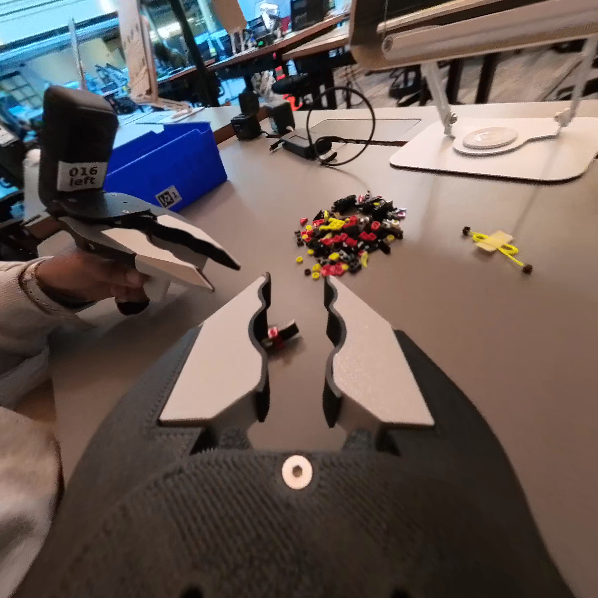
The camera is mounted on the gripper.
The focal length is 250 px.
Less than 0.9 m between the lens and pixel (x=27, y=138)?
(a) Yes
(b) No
b
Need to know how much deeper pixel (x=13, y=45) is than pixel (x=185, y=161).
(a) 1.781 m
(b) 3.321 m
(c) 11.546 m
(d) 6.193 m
b
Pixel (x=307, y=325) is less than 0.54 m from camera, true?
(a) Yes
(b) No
a
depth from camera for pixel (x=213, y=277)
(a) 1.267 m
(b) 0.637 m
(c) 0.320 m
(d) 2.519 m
c
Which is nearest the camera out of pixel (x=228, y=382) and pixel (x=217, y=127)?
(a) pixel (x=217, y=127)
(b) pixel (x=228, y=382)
b
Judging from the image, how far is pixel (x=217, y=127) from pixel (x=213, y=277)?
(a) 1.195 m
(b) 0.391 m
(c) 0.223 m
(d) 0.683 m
d
